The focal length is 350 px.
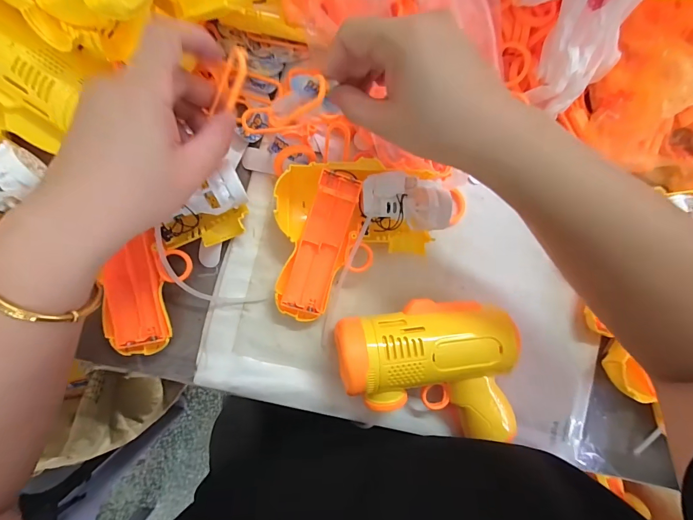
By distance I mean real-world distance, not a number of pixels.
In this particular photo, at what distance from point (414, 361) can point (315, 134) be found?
0.197m

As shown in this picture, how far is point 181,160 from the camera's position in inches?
7.31

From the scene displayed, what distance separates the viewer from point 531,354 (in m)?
0.322

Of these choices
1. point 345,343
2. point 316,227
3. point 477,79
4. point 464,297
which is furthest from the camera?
point 464,297

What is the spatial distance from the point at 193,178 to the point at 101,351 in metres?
0.174

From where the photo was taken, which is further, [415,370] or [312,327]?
[312,327]

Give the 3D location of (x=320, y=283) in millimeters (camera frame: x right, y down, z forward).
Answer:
(-22, 20, 290)

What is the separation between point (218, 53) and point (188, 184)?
3.27 inches

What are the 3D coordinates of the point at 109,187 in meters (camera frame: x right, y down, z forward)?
(-0.114, -0.035, 0.167)

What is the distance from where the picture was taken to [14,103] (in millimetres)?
251

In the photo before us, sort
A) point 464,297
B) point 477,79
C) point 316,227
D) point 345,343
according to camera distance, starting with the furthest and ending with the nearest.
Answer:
point 464,297 > point 316,227 > point 345,343 > point 477,79

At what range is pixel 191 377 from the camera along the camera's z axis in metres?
0.275

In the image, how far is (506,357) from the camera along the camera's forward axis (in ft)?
0.837

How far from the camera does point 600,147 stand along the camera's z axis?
316mm

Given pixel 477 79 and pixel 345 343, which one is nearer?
pixel 477 79

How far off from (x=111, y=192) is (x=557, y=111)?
0.329 metres

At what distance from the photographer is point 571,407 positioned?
0.320 m

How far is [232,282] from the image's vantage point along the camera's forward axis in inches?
11.05

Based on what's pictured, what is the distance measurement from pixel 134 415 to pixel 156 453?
60.1 centimetres

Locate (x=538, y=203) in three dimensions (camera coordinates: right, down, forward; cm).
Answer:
(10.4, -3.1, 18.9)

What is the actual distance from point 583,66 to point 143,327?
0.392m

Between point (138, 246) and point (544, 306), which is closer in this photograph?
point (138, 246)

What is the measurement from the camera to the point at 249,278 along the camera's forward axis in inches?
11.13
